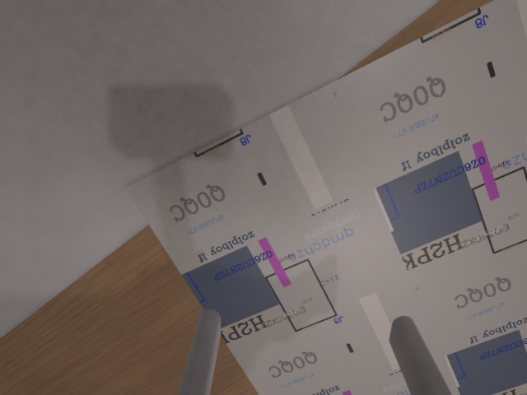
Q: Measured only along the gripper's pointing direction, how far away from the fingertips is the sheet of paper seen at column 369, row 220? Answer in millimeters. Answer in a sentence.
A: Along the tool axis, the sheet of paper seen at column 369, row 220 sits beyond the tool tip by 69mm.
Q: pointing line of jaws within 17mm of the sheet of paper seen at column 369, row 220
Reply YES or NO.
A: NO
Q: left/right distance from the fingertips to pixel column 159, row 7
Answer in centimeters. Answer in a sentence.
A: The lateral move that lines the hand up with pixel column 159, row 7 is 6.3cm left.
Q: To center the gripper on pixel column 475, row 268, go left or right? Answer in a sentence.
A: Relative to my fingers, pixel column 475, row 268 is on my right.
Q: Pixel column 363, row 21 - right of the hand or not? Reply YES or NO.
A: YES
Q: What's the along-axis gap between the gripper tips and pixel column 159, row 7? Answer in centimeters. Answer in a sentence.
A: Along where the gripper points, the separation between its tips and pixel column 159, row 7 is 7.5cm.
